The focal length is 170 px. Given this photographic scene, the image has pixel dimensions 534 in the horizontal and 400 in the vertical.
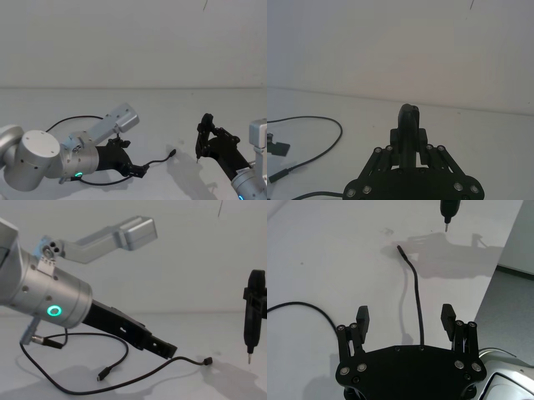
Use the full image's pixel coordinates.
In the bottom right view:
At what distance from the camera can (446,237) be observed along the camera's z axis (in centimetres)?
30.3

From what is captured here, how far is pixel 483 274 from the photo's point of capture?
26.4 cm

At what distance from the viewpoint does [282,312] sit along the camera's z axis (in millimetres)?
286

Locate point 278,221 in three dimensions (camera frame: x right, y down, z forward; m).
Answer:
(-0.286, -0.188, 0.383)

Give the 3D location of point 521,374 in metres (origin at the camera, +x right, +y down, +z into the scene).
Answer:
(0.426, 0.256, 0.574)

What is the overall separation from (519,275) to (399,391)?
1245 millimetres

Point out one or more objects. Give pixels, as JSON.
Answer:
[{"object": "data cable", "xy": [418, 304]}]

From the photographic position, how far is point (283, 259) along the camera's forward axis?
1.096 ft

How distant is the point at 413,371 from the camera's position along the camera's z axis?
3.91 inches

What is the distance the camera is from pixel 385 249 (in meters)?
0.311

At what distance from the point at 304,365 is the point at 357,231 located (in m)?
0.266

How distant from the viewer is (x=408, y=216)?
0.336 meters

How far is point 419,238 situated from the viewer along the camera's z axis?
311 mm

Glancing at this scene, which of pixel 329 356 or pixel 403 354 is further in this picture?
pixel 329 356

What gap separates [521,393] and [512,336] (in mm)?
451

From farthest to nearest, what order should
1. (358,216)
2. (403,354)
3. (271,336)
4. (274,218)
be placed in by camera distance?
1. (274,218)
2. (358,216)
3. (271,336)
4. (403,354)

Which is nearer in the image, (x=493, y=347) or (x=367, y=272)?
(x=367, y=272)

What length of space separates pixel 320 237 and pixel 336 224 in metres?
0.044
